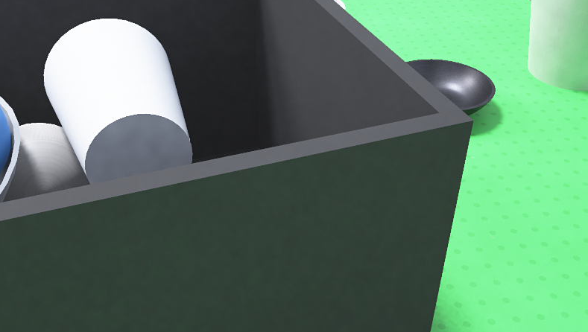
What's the as-the-crow-flies distance from pixel 301,46 to the cup seen at 117,100 in centimeters?
13.5

From where this photo was taken, how far away is the cup seen at 117,100 in centimeters?
32.7

What's the depth of pixel 301,46 in this frame in centimeters?
41.7

